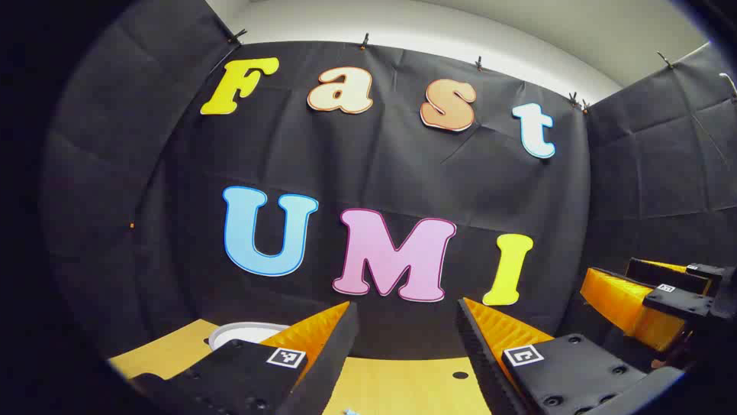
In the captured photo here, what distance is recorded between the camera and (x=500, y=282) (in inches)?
28.70

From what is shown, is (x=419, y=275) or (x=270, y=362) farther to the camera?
(x=419, y=275)

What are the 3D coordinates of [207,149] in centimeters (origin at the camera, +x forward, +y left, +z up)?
(79.0, 65.7, 24.8)

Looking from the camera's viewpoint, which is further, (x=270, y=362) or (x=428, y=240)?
(x=428, y=240)

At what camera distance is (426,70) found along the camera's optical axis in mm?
804

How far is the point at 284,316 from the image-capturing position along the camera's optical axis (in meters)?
0.726

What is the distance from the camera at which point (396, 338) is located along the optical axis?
2.376 feet

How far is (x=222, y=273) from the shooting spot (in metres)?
0.746

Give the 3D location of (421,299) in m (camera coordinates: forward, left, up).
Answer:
(0.727, -0.164, -0.343)

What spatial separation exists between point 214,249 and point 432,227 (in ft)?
2.579

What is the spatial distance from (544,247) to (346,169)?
2.646 ft

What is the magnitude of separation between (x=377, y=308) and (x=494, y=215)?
535 mm

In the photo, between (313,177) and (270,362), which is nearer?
(270,362)

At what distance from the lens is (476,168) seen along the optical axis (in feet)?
2.514

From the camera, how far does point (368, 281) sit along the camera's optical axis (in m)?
0.736

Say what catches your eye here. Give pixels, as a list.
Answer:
- wooden table (411, 387)

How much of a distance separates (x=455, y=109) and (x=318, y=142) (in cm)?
52.0

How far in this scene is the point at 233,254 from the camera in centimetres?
74.8
